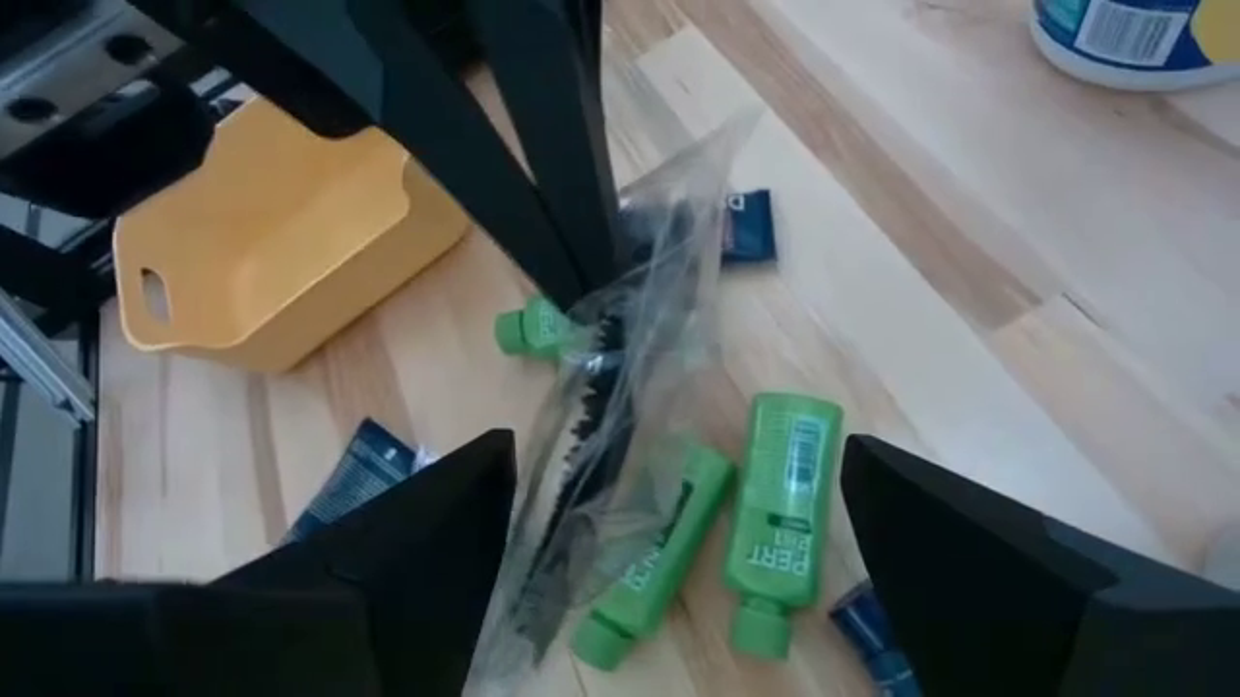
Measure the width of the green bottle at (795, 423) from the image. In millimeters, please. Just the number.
33
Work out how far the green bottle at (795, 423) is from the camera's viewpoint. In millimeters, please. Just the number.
255
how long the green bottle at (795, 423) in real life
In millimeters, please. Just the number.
100
